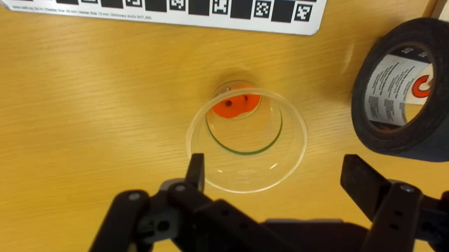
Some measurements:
From where the picture was taken, the black tape roll at pixel (365, 115) is about 27 cm away.
Going straight from the point at (253, 122) to the black tape roll at pixel (365, 115) covers 12 cm.
Of the point at (49, 166) and the point at (249, 84), the camera is farther from the point at (49, 166).
The camera is separated from the point at (253, 122) by 31 cm.
Measured point to point, the point at (406, 98) and the point at (49, 166) are 45 cm apart.
From the viewpoint of this photo, the point at (425, 87) is 29 cm away.
